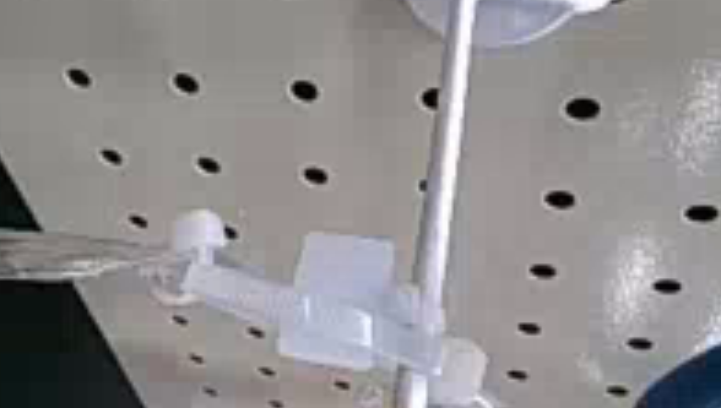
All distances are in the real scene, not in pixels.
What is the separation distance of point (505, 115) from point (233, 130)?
0.064m

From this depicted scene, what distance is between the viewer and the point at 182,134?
203 mm

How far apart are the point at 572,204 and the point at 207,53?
9.2 cm

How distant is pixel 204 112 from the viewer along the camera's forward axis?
0.639 ft

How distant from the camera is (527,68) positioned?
17.0 cm

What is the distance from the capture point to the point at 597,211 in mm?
199

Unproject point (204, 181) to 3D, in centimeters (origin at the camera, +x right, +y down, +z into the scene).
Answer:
(-4.3, -0.6, 21.7)

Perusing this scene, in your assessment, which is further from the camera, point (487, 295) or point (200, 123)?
point (487, 295)

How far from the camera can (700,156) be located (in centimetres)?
18.1

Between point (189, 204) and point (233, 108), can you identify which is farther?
point (189, 204)

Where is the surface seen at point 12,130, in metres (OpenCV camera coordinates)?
(-0.098, -0.022, 0.214)

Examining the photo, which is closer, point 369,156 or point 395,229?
point 369,156

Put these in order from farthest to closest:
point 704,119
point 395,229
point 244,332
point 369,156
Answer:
point 244,332
point 395,229
point 369,156
point 704,119

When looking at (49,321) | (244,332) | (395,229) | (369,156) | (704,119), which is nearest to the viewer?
(704,119)

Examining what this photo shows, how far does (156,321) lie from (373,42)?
0.160 metres

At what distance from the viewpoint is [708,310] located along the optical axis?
221 millimetres

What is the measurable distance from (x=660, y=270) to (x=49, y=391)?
39.5cm

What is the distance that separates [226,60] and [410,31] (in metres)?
0.042

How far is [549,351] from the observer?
0.825 feet

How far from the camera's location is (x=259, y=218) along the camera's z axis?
225 millimetres

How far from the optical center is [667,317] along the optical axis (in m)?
0.227

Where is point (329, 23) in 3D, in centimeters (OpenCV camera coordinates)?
(-0.7, -3.7, 16.8)

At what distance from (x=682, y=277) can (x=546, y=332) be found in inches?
1.72
